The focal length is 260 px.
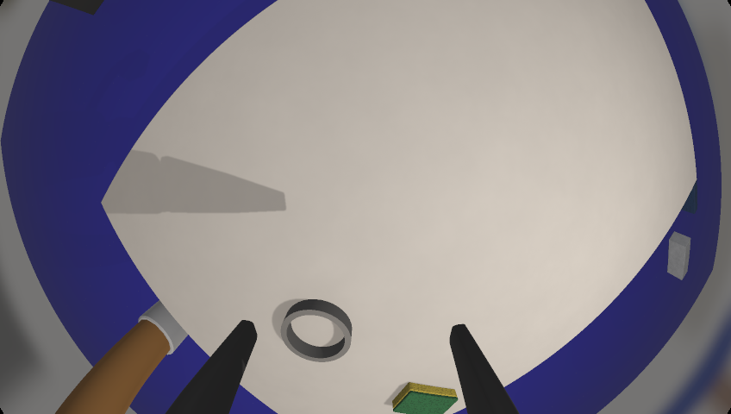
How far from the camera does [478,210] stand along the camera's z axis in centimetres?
28.5

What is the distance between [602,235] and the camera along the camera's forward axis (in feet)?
0.960

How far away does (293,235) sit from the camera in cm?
29.2

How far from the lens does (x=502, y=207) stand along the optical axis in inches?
11.16

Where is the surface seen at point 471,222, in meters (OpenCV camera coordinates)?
(0.124, 0.019, 0.288)

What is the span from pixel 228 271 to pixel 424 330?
10.86 inches

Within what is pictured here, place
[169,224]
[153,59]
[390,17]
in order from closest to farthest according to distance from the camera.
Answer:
1. [390,17]
2. [169,224]
3. [153,59]

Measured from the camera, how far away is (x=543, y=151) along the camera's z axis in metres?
0.267

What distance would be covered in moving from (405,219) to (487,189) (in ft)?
0.340

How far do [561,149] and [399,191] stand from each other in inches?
8.95

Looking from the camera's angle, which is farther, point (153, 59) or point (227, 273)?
point (153, 59)

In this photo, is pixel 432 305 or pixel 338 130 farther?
pixel 432 305

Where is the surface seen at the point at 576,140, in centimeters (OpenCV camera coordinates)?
(28.6, -9.1, 26.2)

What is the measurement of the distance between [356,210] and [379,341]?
18.9cm

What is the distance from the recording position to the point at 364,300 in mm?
310

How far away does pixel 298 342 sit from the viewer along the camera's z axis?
1.041 feet

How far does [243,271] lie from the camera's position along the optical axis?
0.996ft
